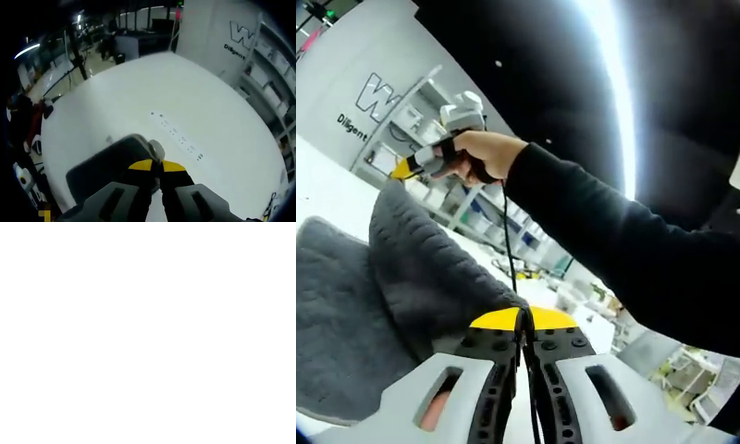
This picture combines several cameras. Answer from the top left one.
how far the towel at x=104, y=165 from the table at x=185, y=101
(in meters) 0.388 meters
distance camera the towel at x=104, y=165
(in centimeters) 23.1 centimeters
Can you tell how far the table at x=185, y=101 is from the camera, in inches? 16.0 inches
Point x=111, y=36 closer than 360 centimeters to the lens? yes
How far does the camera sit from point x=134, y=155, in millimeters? 259 millimeters
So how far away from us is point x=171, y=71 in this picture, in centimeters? 55.5 centimeters
